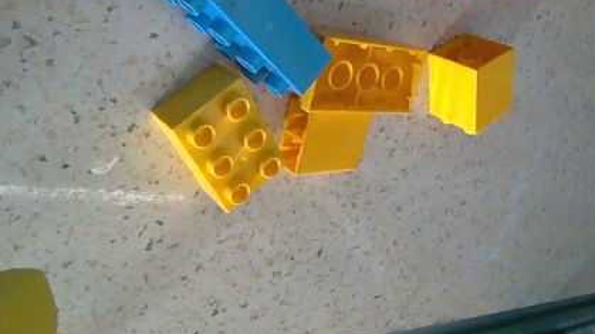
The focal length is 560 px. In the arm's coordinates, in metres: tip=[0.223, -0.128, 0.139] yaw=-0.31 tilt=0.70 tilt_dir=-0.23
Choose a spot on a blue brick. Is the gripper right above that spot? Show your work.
Blue brick: at (240, 12)
Where the gripper would land: (78, 81)
Error right in the image ≈ 0.045 m
Error up in the image ≈ 0.023 m
Image right, in the arm's axes = (cos(yaw), sin(yaw)) = (cos(-0.31), sin(-0.31)) = (0.952, -0.305)
Image up, in the arm's axes = (-sin(yaw), cos(yaw)) = (0.305, 0.952)
Move = error right × image right + error up × image up = 0.045 × (0.952, -0.305) + 0.023 × (0.305, 0.952) = (0.050, 0.008) m
Goal = tip + move = (0.223, -0.128) + (0.050, 0.008) = (0.273, -0.120) m
Length of the move = √(0.050² + 0.008²) = 0.051 m
Lined up (within 0.02 m)? 0.051 ≥ 0.02, so no
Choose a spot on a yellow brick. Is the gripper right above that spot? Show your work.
Yellow brick: at (222, 135)
Where the gripper would land: (78, 81)
Error right in the image ≈ 0.041 m
Error up in the image ≈ -0.026 m
Image right, in the arm's axes = (cos(yaw), sin(yaw)) = (cos(-0.31), sin(-0.31)) = (0.952, -0.305)
Image up, in the arm's axes = (-sin(yaw), cos(yaw)) = (0.305, 0.952)
Move = error right × image right + error up × image up = 0.041 × (0.952, -0.305) + (-0.026) × (0.305, 0.952) = (0.031, -0.037) m
Goal = tip + move = (0.223, -0.128) + (0.031, -0.037) = (0.254, -0.165) m
Length of the move = √(0.031² + (-0.037)²) = 0.048 m
Lined up (within 0.02 m)? 0.048 ≥ 0.02, so no
